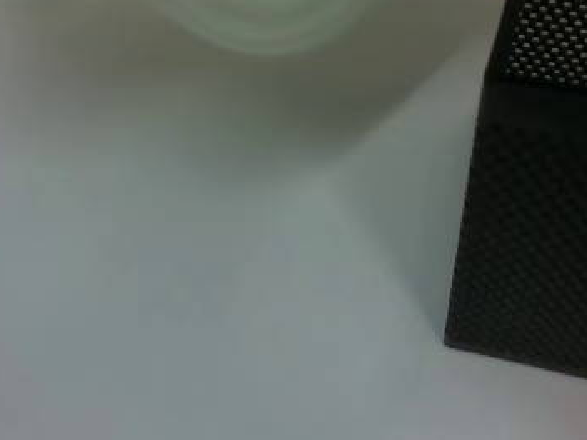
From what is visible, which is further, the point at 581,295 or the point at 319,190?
the point at 319,190

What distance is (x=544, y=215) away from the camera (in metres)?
0.163

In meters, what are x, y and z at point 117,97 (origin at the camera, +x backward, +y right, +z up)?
(-0.262, -0.046, 0.032)

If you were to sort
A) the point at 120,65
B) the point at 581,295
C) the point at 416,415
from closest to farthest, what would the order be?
the point at 581,295, the point at 416,415, the point at 120,65

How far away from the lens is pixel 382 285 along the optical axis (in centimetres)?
23.5

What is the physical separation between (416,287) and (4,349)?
0.097 metres

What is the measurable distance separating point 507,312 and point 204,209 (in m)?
0.082

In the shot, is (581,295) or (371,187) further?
(371,187)

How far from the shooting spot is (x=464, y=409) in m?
0.221

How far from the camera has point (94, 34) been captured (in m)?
0.271

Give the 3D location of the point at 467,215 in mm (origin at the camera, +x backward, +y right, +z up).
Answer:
(-169, 29, 1)

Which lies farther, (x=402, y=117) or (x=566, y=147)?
(x=402, y=117)

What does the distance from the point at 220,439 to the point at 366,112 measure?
89mm

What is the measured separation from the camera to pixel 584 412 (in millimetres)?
219

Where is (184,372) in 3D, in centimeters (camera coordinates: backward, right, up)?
(-23.0, -2.5, -3.5)

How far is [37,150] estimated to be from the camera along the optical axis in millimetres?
258

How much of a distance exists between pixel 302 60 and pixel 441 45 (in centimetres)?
3.6

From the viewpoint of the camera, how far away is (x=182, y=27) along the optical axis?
269mm

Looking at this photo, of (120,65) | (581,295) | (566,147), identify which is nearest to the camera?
(566,147)

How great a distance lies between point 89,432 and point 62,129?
0.080m

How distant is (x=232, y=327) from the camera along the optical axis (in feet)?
0.766

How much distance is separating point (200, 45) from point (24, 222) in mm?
65

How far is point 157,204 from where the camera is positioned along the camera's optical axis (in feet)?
0.816
